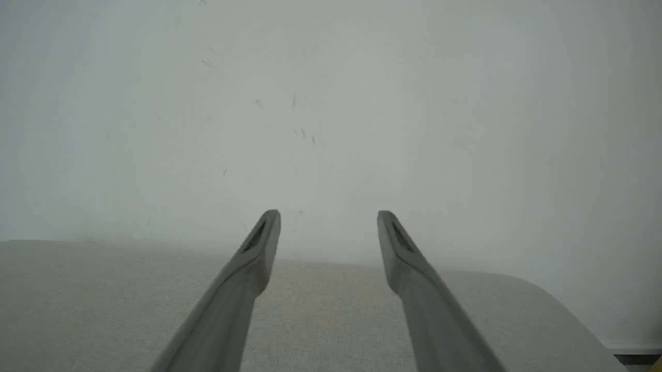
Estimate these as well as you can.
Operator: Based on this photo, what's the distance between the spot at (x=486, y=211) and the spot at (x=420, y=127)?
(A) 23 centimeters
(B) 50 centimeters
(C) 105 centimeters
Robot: (A) 23 centimeters
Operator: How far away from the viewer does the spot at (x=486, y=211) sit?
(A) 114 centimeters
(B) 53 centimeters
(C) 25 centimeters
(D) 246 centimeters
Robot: (B) 53 centimeters
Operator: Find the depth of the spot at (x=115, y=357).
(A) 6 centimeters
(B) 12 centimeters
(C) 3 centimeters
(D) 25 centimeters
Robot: (D) 25 centimeters
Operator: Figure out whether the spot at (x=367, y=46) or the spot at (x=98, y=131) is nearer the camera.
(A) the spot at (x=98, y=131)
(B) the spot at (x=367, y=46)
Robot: (B) the spot at (x=367, y=46)
